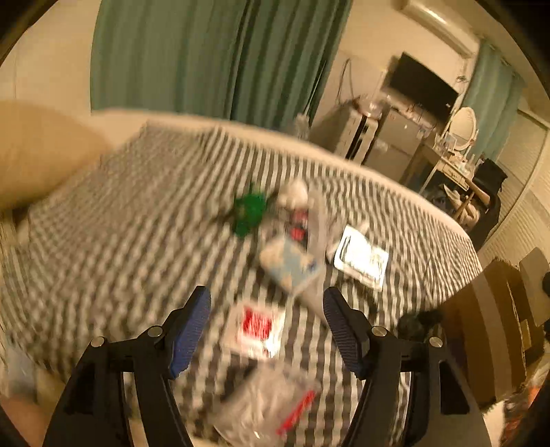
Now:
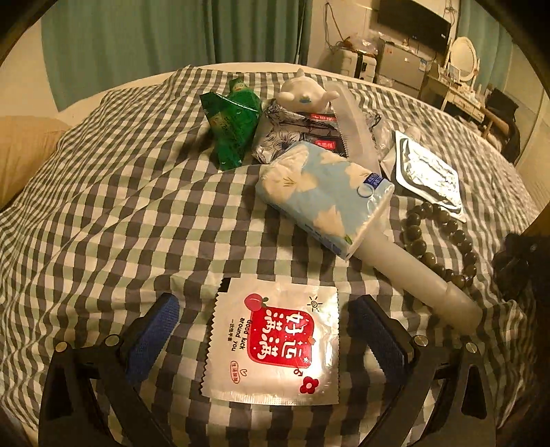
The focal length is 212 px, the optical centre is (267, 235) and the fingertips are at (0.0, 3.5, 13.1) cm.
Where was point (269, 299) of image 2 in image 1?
[254, 309]
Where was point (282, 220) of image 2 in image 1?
[264, 275]
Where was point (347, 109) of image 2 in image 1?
[317, 213]
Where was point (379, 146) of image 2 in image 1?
[330, 238]
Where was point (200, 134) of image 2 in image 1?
[226, 209]
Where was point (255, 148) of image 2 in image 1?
[258, 228]
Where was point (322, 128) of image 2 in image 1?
[298, 224]
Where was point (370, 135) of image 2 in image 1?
[325, 233]
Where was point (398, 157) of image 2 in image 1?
[339, 248]
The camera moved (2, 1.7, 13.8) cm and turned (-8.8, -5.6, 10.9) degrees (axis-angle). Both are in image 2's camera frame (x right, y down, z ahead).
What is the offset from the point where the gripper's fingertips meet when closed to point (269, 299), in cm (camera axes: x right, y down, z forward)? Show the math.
Same point in image 1: (254, 309)
Lens distortion: too large to triangulate
Depth by eye ≈ 10.4 cm
Right of the camera = (x − centre x) × depth ÷ focal length = (269 − 267) × 10.4 ÷ 212 = 0.1 cm
Down from the camera = (y − centre y) × depth ÷ focal length = (299 − 235) × 10.4 ÷ 212 = 3.1 cm
Offset = (right, down, depth) − fingertips = (0.1, 3.1, 10.4) − (0.0, 3.5, 13.1) = (0.1, -0.4, -2.7) cm
Would closing now pinch that exact spot? yes
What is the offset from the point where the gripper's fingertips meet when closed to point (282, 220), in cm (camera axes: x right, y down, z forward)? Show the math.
Same point in image 1: (264, 275)
Lens distortion: small
Without the rotation = (264, 275) rotated by (8.8, 5.6, -10.9) degrees = (289, 240)
Disparity in y = 240 − 220 = 20 px
Pixels from centre = 240 − 235 = 5 px
Depth = (focal length × move down − pixels from centre × move ahead) ÷ disparity = (212 × 1.7 − 5 × 13.8) ÷ 20 = (360.4 − 69) ÷ 20 = 291.4 ÷ 20 = 14.6 cm
Right of the camera = (x − centre x) × depth ÷ focal length = (282 − 267) × 14.6 ÷ 212 = 1.0 cm
Down from the camera = (y − centre y) × depth ÷ focal length = (220 − 235) × 14.6 ÷ 212 = -1.0 cm
Offset = (right, down, depth) − fingertips = (1.0, -1.0, 14.6) − (0.0, 3.5, 13.1) = (1.0, -4.5, 1.5) cm
Would closing now pinch that exact spot? no
